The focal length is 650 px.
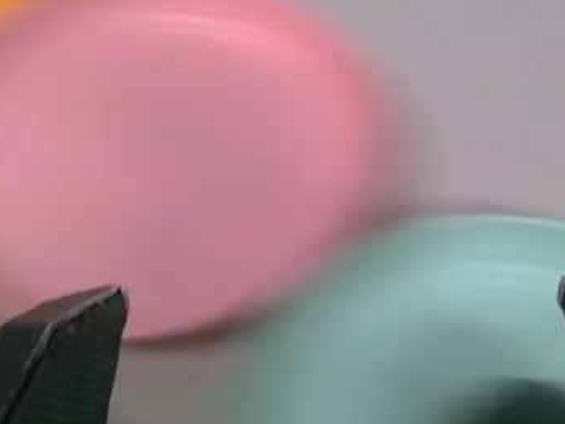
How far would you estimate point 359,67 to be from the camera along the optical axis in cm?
29.4

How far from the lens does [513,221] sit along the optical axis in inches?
9.30

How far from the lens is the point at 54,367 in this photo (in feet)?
0.239

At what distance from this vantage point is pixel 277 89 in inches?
11.32

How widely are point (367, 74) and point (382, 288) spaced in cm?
11.4

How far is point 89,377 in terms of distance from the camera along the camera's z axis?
0.277 ft

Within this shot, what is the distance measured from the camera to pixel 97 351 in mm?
88

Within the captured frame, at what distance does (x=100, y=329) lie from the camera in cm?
9.0

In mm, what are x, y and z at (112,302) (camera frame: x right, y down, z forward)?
(-25, 14, 96)

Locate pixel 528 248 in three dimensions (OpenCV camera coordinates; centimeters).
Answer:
(8.7, 1.3, 22.9)

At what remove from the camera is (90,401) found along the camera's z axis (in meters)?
0.085

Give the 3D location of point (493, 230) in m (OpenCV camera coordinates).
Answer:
(0.076, 0.007, 0.234)

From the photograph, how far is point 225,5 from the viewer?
32.1cm
